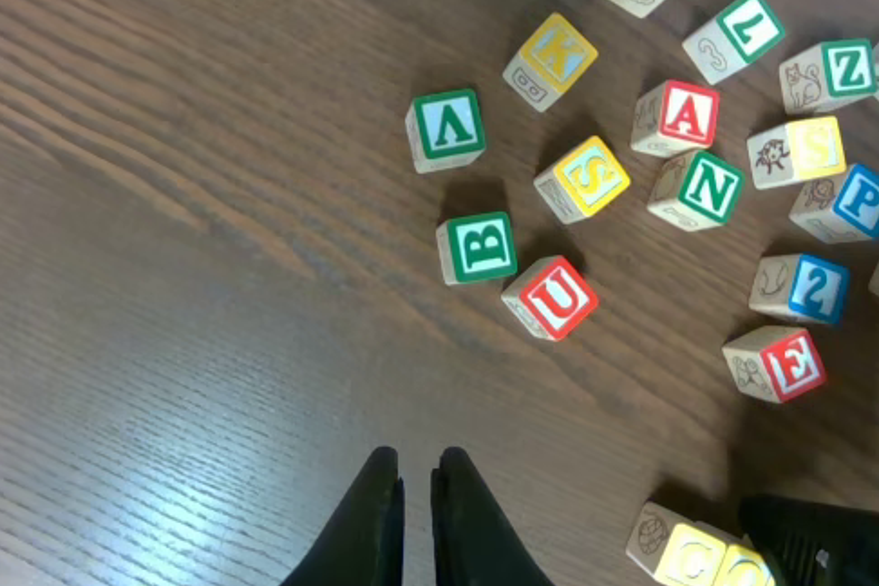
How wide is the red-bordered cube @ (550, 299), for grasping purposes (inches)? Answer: 1.4
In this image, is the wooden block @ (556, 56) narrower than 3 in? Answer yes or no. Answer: yes
